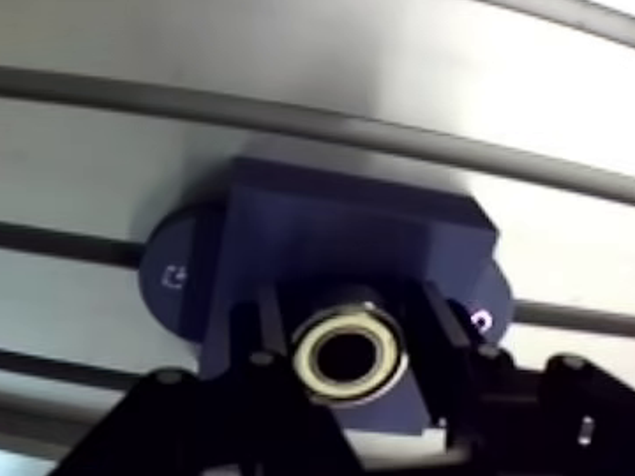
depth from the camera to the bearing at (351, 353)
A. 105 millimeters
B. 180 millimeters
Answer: B
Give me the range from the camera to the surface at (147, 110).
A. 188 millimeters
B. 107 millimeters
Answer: A
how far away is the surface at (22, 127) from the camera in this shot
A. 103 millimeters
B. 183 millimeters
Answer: B
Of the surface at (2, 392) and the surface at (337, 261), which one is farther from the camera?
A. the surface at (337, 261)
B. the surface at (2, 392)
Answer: B
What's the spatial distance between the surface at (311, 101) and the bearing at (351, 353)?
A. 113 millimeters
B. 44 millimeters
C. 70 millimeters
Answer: C
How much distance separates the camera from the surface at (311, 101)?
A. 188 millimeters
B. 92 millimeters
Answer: A
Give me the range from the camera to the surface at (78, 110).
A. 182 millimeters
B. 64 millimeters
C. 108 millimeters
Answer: A
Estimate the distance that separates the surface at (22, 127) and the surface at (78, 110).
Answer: 19 millimeters.
